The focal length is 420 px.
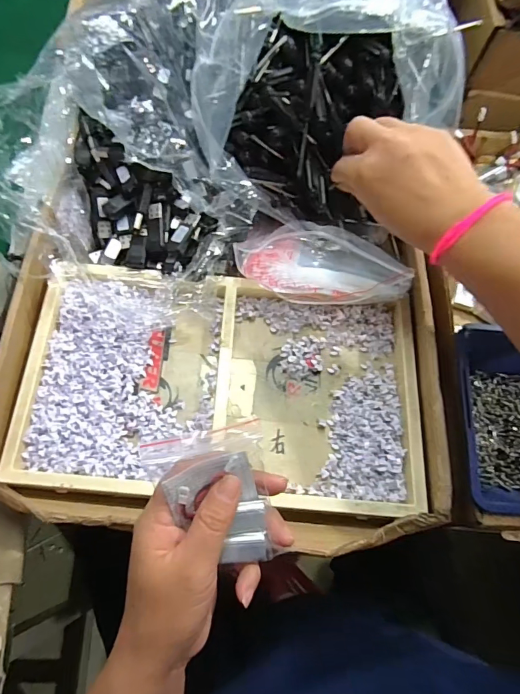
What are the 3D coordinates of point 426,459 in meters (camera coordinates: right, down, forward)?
(0.129, 0.090, 0.343)

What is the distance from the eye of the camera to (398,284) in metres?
0.380

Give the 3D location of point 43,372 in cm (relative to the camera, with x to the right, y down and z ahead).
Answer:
(-18.2, 2.2, 33.9)

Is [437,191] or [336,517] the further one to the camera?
[336,517]

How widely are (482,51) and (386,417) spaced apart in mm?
368

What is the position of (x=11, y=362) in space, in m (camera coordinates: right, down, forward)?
(-0.198, 0.013, 0.319)

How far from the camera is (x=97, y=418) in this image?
1.097ft

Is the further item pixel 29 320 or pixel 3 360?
pixel 29 320

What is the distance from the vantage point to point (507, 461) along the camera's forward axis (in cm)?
35.7

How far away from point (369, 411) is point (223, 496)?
0.173 meters

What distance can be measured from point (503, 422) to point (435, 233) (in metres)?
0.179

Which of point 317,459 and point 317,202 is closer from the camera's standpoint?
point 317,459

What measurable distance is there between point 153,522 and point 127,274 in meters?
0.232

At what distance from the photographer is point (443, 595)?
0.504 meters

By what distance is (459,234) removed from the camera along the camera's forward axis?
0.295 m

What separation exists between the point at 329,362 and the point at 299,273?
0.084 meters

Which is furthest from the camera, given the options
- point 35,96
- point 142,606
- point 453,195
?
point 35,96

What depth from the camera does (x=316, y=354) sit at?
38.7 centimetres

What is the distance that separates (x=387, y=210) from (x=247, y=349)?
0.158 m

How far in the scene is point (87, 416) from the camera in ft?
1.092

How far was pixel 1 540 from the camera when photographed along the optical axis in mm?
305

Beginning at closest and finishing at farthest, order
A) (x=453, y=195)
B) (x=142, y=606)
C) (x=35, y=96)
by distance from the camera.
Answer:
(x=142, y=606)
(x=453, y=195)
(x=35, y=96)

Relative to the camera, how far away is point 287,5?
1.101 ft
